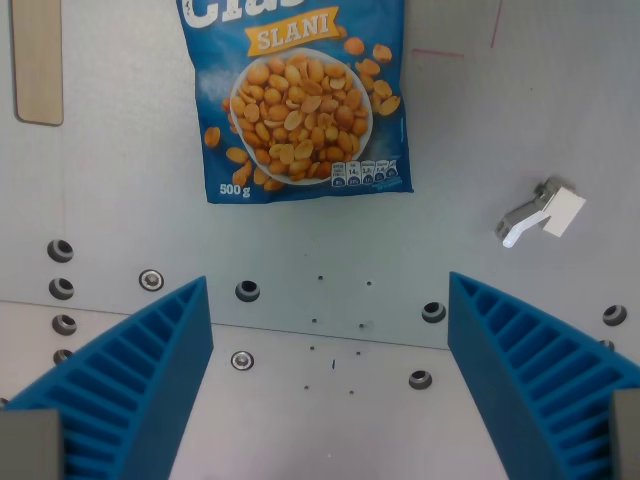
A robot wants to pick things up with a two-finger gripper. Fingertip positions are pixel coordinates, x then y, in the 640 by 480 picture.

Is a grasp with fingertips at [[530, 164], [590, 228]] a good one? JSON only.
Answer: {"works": true}

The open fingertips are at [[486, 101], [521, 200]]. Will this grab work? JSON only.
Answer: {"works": false, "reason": "misses"}

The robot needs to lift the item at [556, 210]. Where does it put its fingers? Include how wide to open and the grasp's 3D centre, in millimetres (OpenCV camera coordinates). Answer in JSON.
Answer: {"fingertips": [[516, 192], [560, 242]], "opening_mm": 51, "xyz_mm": [149, -20, 420]}

